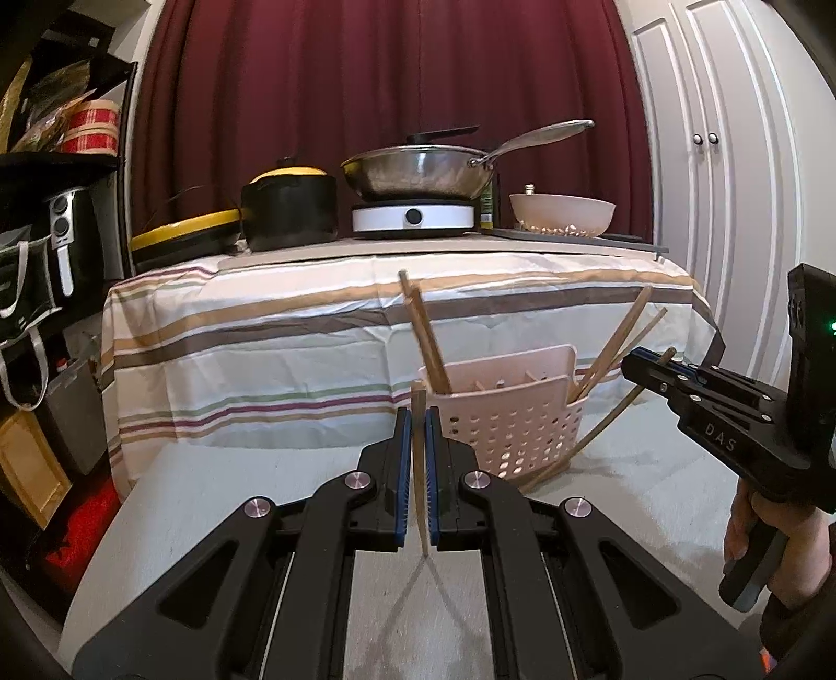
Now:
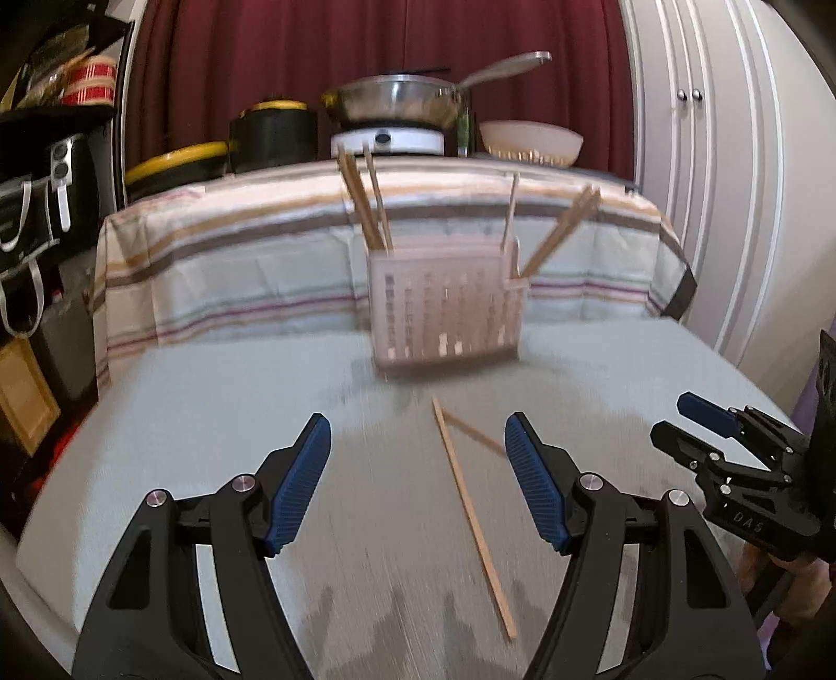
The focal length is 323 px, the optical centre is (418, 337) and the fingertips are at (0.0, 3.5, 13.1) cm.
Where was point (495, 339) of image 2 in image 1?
[552, 456]
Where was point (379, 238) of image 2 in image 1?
[446, 382]
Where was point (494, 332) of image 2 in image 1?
[552, 450]
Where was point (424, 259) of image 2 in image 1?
[490, 395]
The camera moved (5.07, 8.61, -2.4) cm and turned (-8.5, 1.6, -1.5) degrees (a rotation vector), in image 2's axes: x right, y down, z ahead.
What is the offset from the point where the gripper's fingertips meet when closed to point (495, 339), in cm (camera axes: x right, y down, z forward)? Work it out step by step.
In image 1: (552, 456)
Lens distortion: too large to triangulate
Depth by eye ≈ 37.8 cm
Right of the camera ≈ 9.2 cm
Down from the camera ≈ 0.2 cm
From the fingertips = (right, down, depth) - fingertips = (9.2, 0.2, 37.8) - (0.0, 3.5, 13.1) = (9.2, -3.3, 24.7) cm
Is that point where the fingertips would close? no
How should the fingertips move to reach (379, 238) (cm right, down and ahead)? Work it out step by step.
In image 1: (446, 382)
Lens distortion: small
Without the rotation = (446, 382) rotated by (8.5, -1.6, 1.5) degrees = (436, 334)
Parallax in y = 334 - 238 = 96 px
Pixels from centre = 334 - 337 = -3 px
Depth = (focal length * move down - pixels from centre * move ahead) / parallax = (323 * 8.61 - (-3) * (-2.4)) / 96 = (2781.03 - 7.2) / 96 = 2773.83 / 96 = 28.9 cm
Right of the camera ≈ -3.6 cm
Down from the camera ≈ -9.2 cm
From the fingertips = (right, down, depth) - fingertips = (-3.6, -9.2, 28.9) - (0.0, 3.5, 13.1) = (-3.6, -12.7, 15.8) cm
Is that point where the fingertips would close? no
